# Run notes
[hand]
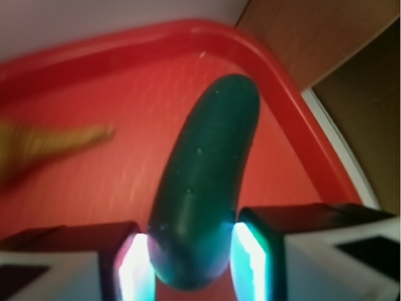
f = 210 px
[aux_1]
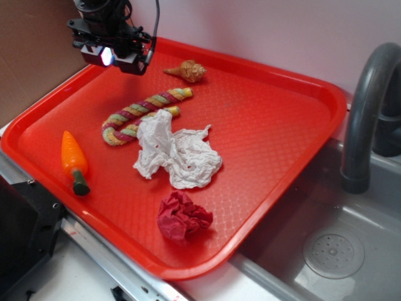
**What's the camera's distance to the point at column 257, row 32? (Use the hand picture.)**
Around 0.150 metres.

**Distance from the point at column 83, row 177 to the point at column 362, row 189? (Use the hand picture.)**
Around 0.216 metres.

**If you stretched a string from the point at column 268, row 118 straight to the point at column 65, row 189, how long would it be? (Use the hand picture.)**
Around 0.140 metres.

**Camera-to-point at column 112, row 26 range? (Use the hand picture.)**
Around 0.120 metres.

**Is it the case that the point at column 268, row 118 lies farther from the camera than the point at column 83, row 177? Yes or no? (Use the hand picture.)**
Yes.

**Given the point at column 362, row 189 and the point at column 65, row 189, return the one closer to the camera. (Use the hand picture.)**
The point at column 65, row 189.

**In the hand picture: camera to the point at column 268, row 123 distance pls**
Around 0.151 metres.

